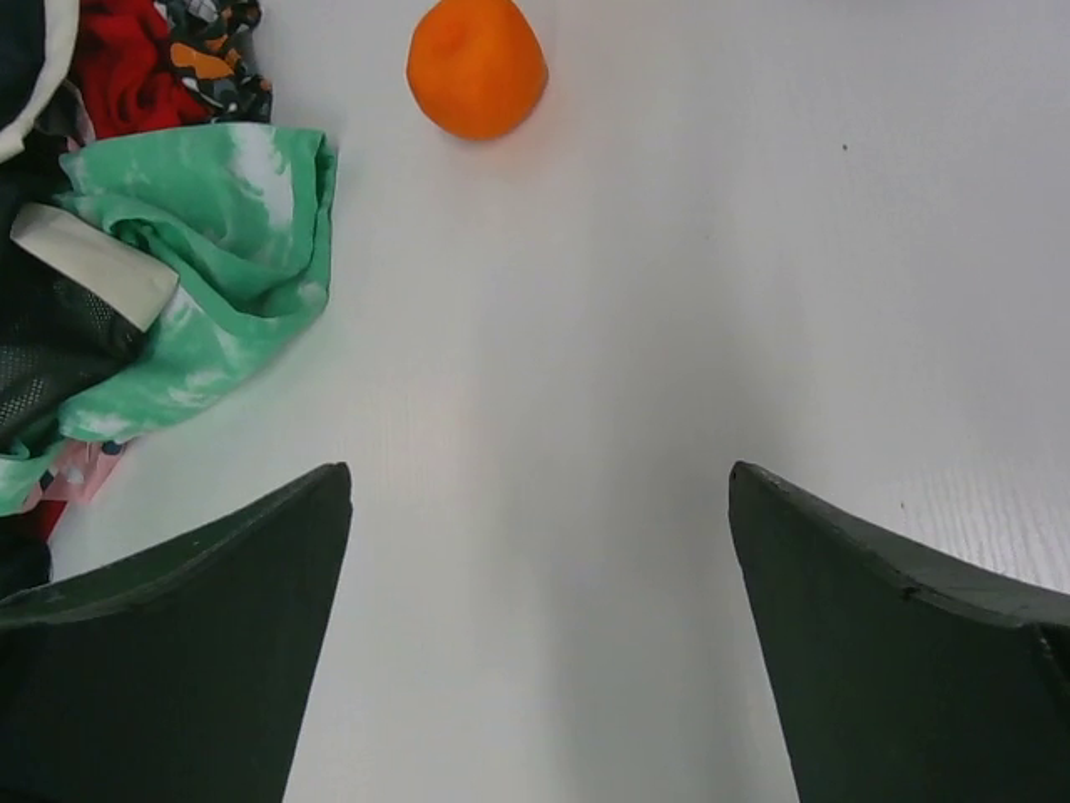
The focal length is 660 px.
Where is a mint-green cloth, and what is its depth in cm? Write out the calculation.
Pixel: (211, 251)
Edge pixels: (196, 128), (198, 412)
Size in pixels = sqrt((198 - 196)**2 + (412 - 128)**2) = 284 px
Real size ~ 17.8 cm
Depth = focal length * real size / size in pixels = 660 * 17.8 / 284 = 41.4 cm
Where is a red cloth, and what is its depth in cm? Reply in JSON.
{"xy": [127, 71], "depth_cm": 43.3}
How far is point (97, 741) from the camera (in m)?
0.068
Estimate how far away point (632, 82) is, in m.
0.343
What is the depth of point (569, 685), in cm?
29.6
